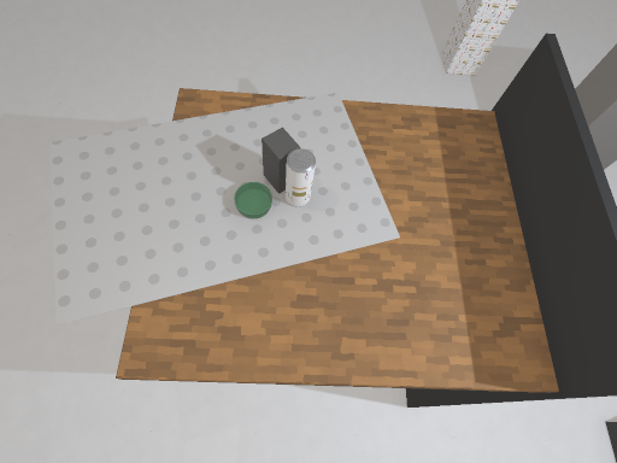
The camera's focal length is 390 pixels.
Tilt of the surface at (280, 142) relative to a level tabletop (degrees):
0
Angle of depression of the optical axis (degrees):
64
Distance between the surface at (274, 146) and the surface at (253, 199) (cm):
14
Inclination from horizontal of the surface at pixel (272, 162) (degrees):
89
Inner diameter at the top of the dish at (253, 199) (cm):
7
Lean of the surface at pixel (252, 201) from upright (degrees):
90
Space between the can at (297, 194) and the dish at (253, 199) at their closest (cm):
3
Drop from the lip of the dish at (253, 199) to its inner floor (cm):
2
